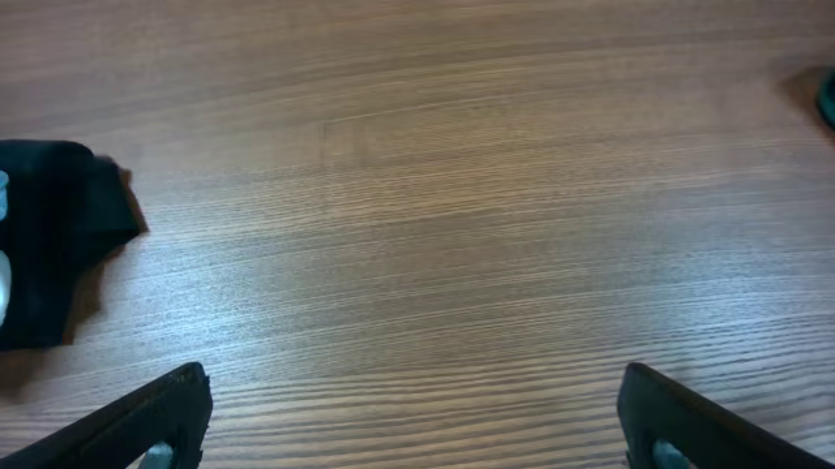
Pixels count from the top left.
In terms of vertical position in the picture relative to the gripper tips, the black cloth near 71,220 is further up.
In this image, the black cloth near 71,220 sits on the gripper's left.
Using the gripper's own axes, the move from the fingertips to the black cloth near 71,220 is 0.269 m to the left, 0.061 m down and 0.225 m forward.
